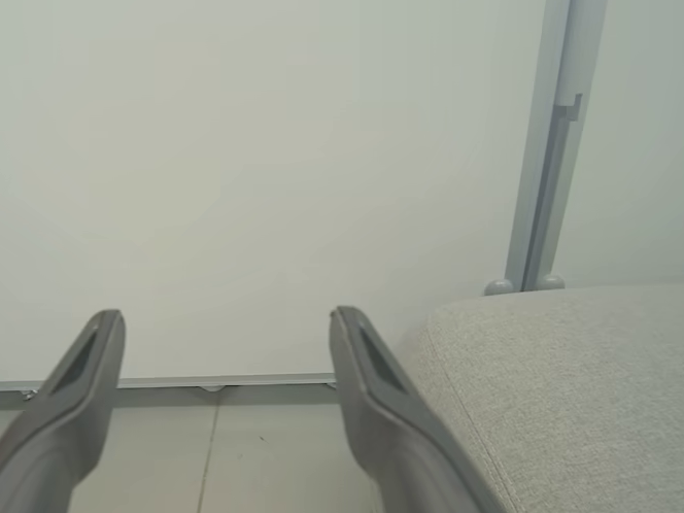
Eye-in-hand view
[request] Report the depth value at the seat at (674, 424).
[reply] 35.4 cm
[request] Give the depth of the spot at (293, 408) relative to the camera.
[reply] 89.2 cm
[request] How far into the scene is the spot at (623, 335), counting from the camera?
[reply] 44.9 cm
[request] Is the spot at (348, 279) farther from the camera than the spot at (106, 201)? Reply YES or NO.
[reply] YES
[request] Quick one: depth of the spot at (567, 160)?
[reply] 77.2 cm
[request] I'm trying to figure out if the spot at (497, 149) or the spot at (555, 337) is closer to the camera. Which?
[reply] The spot at (555, 337)
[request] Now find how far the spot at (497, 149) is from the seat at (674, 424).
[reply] 46.9 cm
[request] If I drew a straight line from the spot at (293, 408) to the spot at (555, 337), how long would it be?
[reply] 54.1 cm
